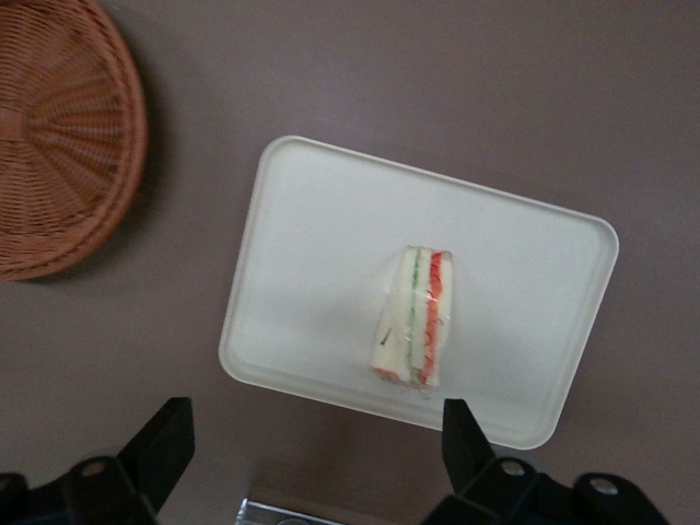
> To line the tool tip up with the tray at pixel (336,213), do you move up or down in the image?
Up
> If the gripper moves 400 millimeters in the direction it points, is it still short of the tray, or not? (yes/no)
No
> Am I supposed to move up or down in my camera frame to point at the basket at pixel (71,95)?
Up
> How far across, left or right, is the basket from the jaws, in mm?
Left 258 millimeters
> From the camera, how far is the basket, in mm?
Roughly 408 millimeters
